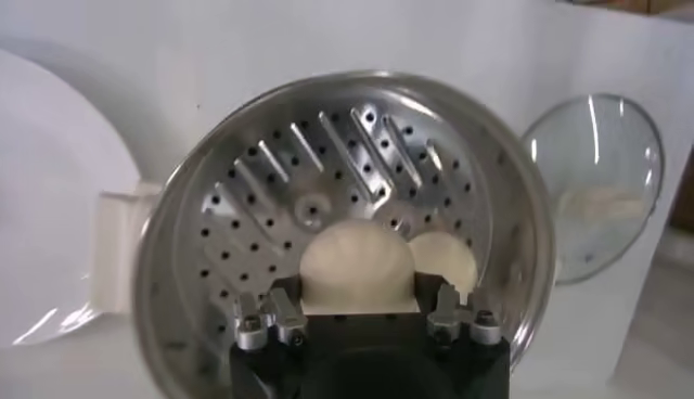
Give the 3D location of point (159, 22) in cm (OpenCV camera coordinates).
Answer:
(-19.4, -18.8, 36.1)

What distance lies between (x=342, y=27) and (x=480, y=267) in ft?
0.977

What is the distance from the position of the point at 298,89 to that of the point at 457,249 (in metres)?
0.194

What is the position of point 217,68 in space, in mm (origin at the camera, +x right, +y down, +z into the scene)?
(-143, -148, 385)

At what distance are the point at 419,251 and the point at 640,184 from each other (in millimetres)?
475

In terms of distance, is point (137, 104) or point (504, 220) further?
point (137, 104)

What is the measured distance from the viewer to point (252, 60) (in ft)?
1.279

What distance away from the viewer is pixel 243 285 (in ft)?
1.002

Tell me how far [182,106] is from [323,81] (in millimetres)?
252

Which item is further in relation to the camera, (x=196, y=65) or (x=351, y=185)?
(x=196, y=65)

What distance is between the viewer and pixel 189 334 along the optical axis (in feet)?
0.920

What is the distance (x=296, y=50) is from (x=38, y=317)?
0.424 m

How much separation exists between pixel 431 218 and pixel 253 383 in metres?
0.228

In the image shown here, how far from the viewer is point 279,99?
20.2 cm

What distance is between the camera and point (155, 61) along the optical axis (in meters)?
0.371

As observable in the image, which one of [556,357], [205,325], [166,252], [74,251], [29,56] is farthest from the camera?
[556,357]

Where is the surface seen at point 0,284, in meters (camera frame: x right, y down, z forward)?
(-0.390, 0.088, 0.396)

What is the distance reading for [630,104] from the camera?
1.676 ft

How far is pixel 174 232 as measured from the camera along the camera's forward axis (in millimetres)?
266

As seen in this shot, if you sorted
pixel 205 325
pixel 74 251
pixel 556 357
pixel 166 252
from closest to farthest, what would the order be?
1. pixel 166 252
2. pixel 205 325
3. pixel 74 251
4. pixel 556 357

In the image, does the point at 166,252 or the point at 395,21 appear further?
the point at 395,21

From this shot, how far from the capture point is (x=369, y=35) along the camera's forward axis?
1.338 ft

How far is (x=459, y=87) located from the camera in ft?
1.474
